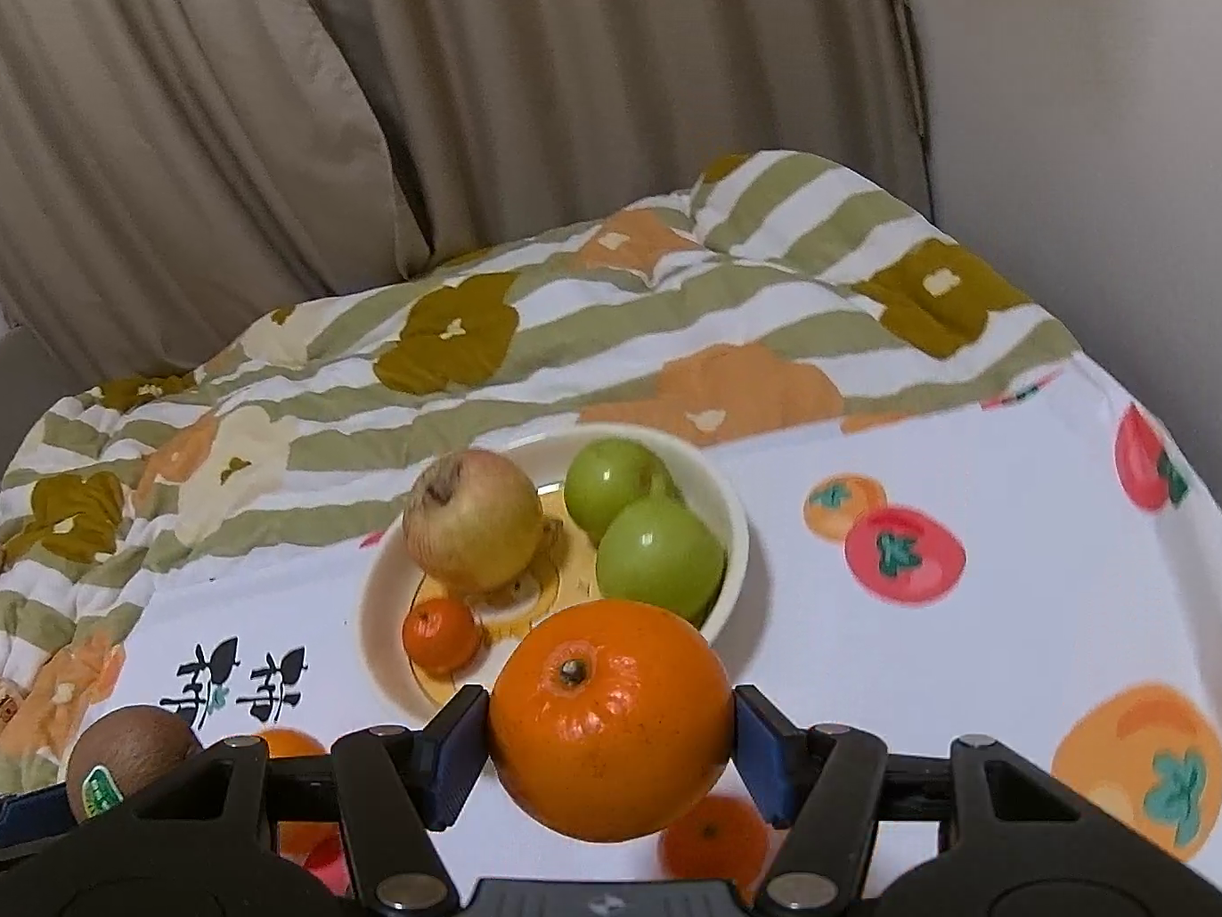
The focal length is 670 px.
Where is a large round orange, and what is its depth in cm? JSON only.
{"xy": [611, 707], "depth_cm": 11.8}
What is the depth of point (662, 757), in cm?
11.6
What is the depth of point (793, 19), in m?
0.956
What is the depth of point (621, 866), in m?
0.237
